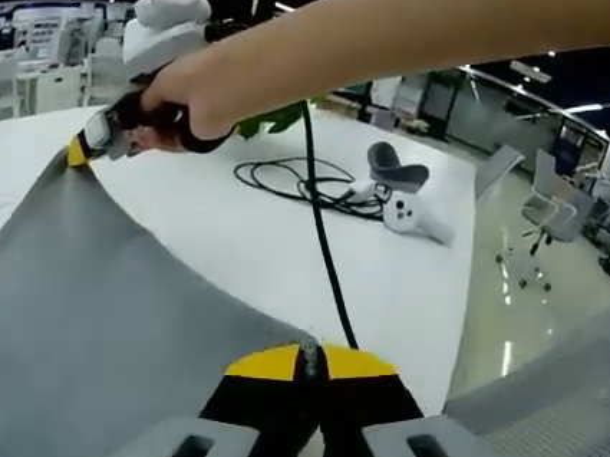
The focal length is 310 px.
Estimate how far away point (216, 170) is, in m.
0.559
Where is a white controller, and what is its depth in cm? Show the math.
Pixel: (408, 216)
Opposite edges: (383, 207), (445, 223)
Size in pixels = sqrt((445 - 383)**2 + (223 - 207)**2) = 64 px
Physical size ~ 11.5 cm
Distance = focal length * physical size / size in pixels = 310 * 11.5 / 64 = 55.7 cm
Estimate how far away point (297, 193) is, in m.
0.558
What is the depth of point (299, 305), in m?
0.304
